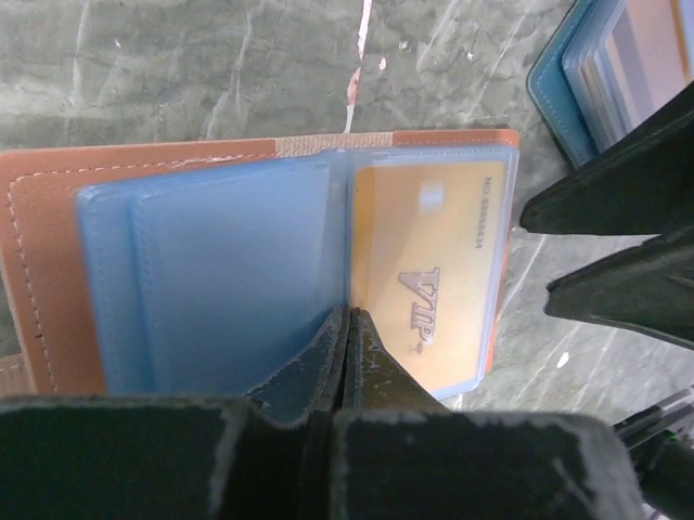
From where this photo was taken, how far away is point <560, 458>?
The depth is 3.1cm.
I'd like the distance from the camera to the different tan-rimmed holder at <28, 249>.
That's 10.0cm.
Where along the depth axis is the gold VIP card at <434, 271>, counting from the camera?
About 15.6cm from the camera.
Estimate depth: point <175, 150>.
Approximately 11.0cm.
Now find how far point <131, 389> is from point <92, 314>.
About 2.0cm.
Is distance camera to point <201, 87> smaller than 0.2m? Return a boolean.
true
